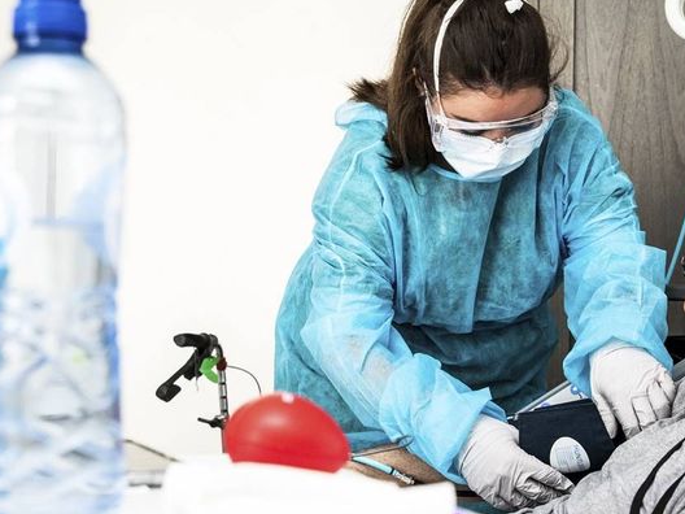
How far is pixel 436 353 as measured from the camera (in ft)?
6.71

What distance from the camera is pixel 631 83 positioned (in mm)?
2786

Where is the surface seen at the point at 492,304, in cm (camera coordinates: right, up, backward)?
(27, -8, -203)

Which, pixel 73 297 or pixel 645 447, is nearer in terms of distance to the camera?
pixel 73 297

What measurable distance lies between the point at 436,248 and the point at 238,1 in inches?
84.0

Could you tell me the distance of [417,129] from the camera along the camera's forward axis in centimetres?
192

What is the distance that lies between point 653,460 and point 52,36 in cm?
102

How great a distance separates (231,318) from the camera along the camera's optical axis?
383 centimetres

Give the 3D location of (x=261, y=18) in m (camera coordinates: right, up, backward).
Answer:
(-0.27, 0.79, -3.85)

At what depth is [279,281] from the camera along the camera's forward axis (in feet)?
12.6

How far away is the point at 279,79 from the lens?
386 cm

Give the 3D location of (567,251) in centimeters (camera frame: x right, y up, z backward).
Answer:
(41, 1, -208)

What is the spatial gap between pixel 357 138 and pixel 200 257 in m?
1.89

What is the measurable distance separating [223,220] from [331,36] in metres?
0.71

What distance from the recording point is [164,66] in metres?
3.86

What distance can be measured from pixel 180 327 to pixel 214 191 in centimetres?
47

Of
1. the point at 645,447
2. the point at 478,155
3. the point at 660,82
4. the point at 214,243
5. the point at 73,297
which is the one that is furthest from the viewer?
the point at 214,243

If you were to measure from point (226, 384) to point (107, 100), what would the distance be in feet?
9.49

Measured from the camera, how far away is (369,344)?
183 cm

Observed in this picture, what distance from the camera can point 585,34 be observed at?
282 cm

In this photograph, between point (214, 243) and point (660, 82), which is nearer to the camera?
point (660, 82)

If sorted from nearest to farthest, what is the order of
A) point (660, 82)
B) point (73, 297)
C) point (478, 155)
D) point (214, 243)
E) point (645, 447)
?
point (73, 297) < point (645, 447) < point (478, 155) < point (660, 82) < point (214, 243)
